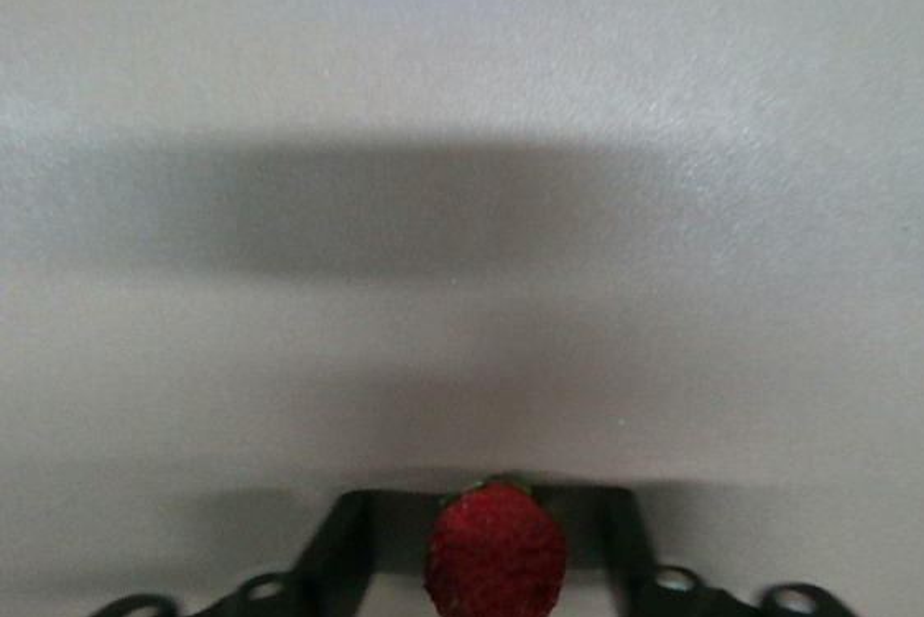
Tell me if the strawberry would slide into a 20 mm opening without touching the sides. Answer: no
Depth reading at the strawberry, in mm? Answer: 132
